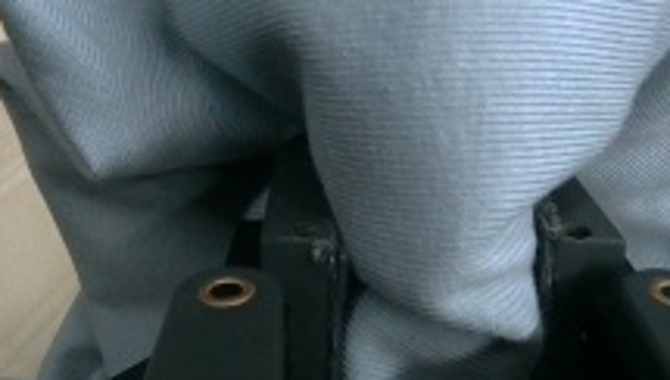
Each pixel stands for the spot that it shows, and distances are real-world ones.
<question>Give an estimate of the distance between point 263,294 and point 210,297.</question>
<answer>0.6 cm</answer>
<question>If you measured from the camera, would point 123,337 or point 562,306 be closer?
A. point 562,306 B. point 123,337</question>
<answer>A</answer>
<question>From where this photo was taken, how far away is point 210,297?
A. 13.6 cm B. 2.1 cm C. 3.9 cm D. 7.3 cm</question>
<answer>D</answer>
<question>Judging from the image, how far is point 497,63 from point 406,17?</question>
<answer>1.0 cm</answer>
